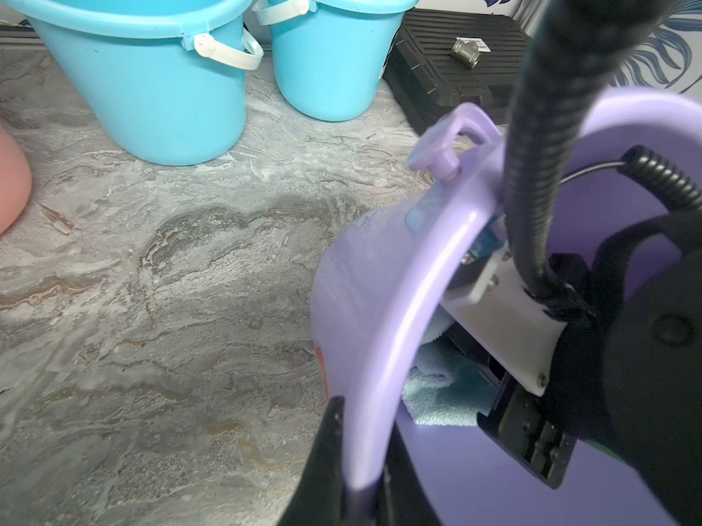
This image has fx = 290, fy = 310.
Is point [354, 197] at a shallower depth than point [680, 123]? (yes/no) No
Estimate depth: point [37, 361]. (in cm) 27.0 centimeters
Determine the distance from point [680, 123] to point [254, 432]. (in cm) 31.2 centimeters
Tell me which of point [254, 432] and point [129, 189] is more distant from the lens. Point [129, 189]
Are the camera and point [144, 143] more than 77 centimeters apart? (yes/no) No
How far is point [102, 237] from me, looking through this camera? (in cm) 31.7 centimeters
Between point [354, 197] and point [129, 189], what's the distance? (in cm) 26.2 centimeters
